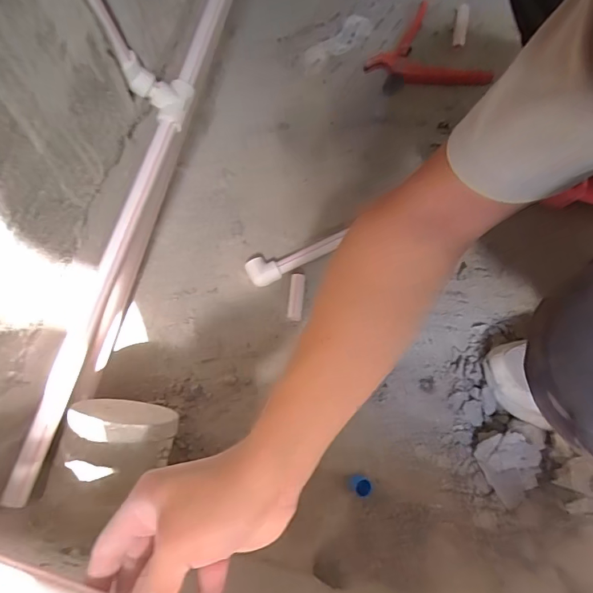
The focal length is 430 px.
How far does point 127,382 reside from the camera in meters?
0.570

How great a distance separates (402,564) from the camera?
52.1cm

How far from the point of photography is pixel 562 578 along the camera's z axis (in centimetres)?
49.1

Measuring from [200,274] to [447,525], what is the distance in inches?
18.44

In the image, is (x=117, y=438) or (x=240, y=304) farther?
(x=240, y=304)

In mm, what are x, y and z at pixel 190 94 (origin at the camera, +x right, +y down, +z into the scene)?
(-126, -240, 509)

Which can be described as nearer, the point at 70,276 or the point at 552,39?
the point at 552,39

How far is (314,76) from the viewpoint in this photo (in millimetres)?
732

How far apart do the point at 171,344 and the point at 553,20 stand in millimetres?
529

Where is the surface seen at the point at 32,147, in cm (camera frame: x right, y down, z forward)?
(-21.8, -12.3, 35.4)

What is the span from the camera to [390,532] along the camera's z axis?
54.2 cm

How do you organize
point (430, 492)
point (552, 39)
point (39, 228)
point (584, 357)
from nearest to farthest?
point (584, 357), point (552, 39), point (39, 228), point (430, 492)

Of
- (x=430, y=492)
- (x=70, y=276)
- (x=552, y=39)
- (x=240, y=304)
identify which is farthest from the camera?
(x=240, y=304)

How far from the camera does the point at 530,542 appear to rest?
0.513 meters

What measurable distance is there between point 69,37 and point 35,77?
48 mm

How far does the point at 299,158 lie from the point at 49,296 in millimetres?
432

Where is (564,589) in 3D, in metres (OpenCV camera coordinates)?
(0.303, 0.331, 0.484)

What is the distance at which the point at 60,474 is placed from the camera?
1.348 ft

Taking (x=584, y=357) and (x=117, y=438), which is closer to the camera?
(x=584, y=357)

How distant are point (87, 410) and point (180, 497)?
0.227 m

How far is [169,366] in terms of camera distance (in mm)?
594

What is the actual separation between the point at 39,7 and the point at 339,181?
1.523ft

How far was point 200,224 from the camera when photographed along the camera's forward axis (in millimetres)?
646
